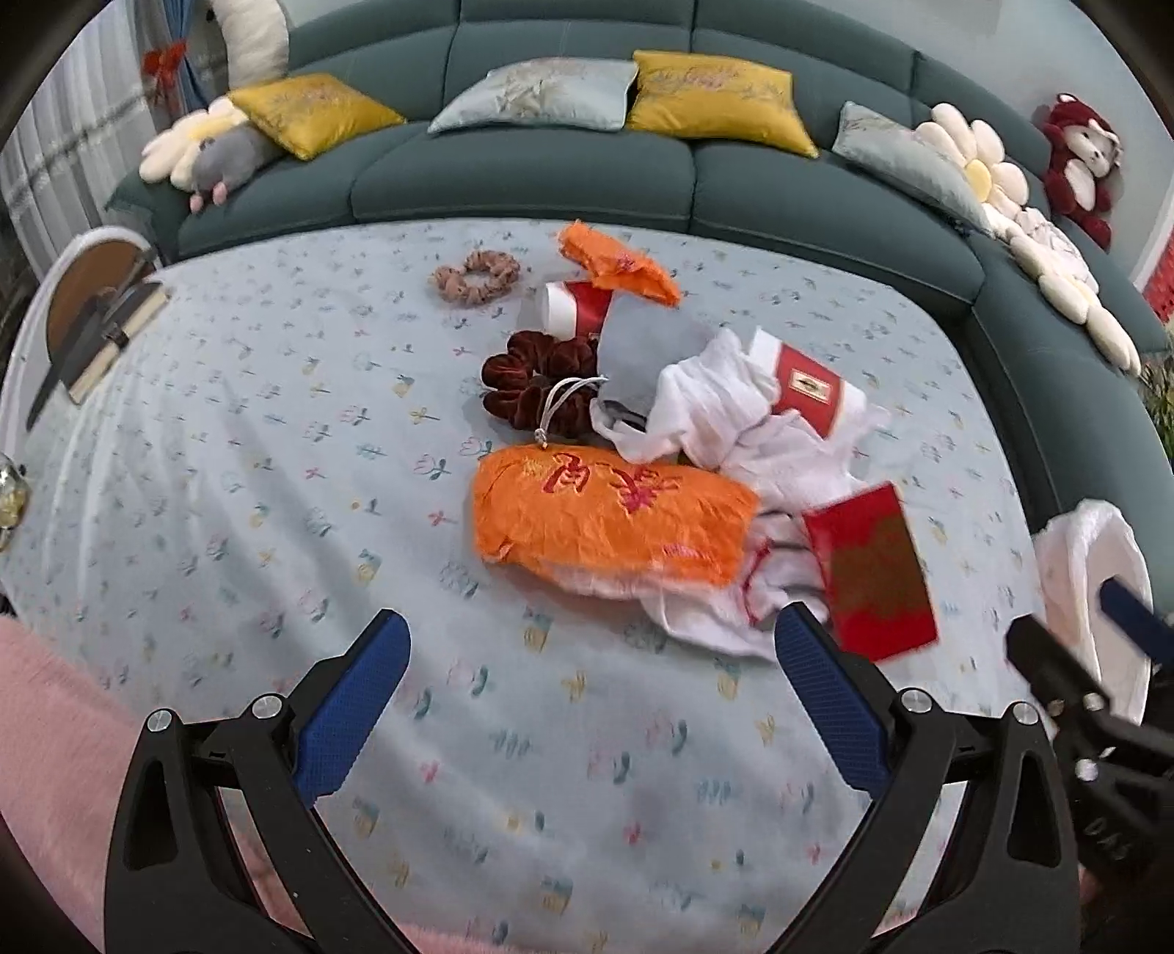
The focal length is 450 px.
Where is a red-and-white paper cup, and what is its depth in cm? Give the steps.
Pixel: (572, 310)
Edge pixels: (539, 310), (607, 310)
Size in pixels = 607 - 539 = 68 px
Actual size ≈ 4.4 cm
Distance = focal length × actual size / size in pixels = 450 × 4.4 / 68 = 29.1 cm
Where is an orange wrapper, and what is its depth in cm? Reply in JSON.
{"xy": [617, 266], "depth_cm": 27.2}
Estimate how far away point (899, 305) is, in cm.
39.0
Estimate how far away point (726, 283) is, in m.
0.38
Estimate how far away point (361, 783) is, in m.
0.16
